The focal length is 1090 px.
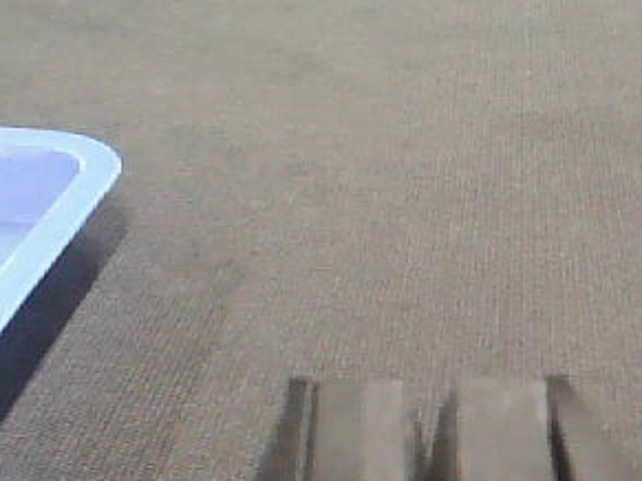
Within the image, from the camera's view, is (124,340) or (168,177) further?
(168,177)

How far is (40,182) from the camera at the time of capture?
0.437 meters

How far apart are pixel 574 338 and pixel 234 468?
4.96 inches

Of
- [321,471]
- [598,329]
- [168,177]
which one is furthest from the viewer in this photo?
[168,177]

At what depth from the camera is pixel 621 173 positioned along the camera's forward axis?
0.485 m

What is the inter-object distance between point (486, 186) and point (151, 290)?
15.6cm

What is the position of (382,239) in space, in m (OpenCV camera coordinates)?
(0.025, 0.000, 0.439)

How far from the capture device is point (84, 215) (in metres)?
0.392

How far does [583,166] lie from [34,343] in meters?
0.251

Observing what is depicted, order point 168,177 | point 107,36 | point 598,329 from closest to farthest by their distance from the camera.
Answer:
point 598,329
point 168,177
point 107,36

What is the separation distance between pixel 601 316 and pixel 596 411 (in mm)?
52

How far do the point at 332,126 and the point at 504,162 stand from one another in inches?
3.55

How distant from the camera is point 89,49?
24.87 inches

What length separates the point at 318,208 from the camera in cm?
46.3

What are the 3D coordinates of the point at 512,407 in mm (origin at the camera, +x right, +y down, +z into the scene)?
(19, 16, 106)

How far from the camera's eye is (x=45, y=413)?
1.155 ft

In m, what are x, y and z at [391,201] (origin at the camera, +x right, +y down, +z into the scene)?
(0.030, -0.017, 0.467)

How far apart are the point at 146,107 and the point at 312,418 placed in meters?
0.472

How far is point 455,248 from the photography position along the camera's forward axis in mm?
430

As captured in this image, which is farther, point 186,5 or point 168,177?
point 186,5

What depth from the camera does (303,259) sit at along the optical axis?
16.81 inches

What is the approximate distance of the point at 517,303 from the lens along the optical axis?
394 millimetres
